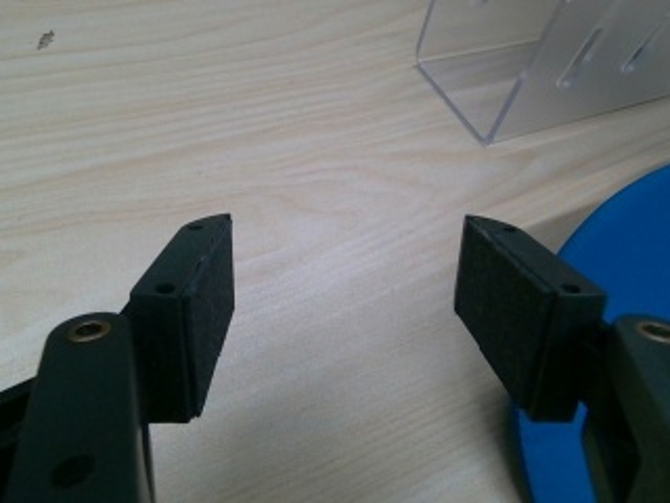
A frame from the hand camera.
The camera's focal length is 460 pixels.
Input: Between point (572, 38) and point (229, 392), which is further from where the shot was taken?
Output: point (572, 38)
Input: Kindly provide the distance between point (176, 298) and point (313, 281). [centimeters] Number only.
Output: 9.0
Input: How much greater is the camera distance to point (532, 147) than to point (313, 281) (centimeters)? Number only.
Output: 5.6
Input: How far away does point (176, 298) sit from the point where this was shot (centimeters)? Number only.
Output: 7.3
